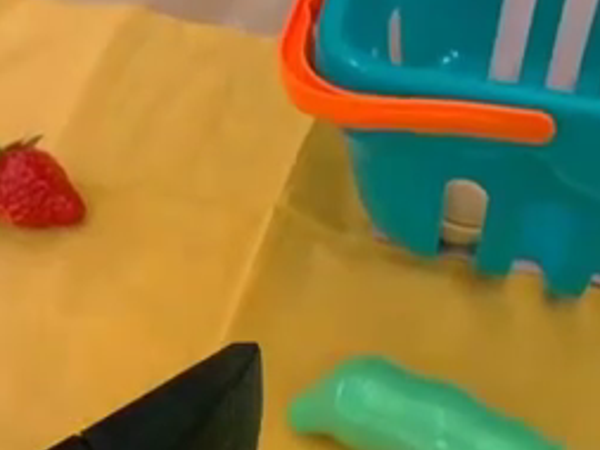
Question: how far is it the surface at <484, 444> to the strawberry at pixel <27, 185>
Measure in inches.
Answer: Roughly 7.2 in.

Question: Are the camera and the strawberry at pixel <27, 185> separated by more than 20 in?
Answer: No.

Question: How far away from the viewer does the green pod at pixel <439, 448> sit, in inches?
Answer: Roughly 8.3 in.

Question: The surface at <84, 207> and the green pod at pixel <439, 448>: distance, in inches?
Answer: Roughly 6.4 in.

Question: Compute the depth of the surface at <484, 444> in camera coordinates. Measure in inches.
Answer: Roughly 8.1 in.

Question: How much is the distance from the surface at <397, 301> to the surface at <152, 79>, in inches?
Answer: Roughly 6.3 in.

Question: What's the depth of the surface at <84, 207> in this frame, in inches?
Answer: Roughly 11.6 in.

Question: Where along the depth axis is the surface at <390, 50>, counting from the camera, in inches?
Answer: Roughly 11.8 in.

